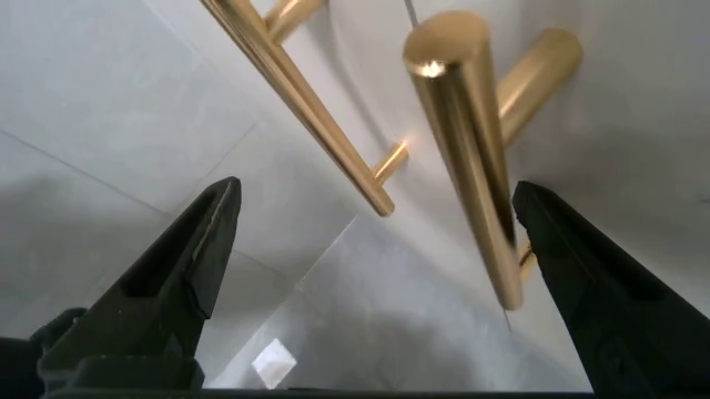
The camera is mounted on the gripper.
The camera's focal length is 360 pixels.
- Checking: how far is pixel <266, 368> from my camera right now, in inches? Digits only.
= 41.2
